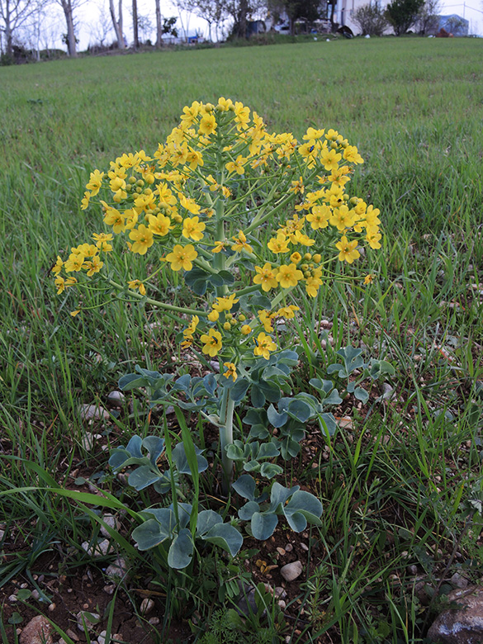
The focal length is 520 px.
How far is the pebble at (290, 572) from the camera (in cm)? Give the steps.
Opposite edges: (281, 575), (302, 565)
Actual size ≈ 2.5 cm
Size in the image = √((302 − 281)² + (575 − 565)²) = 23 px
Distance from the camera = focal length × actual size ÷ size in the image = 520 × 2.5 ÷ 23 = 56.5 cm
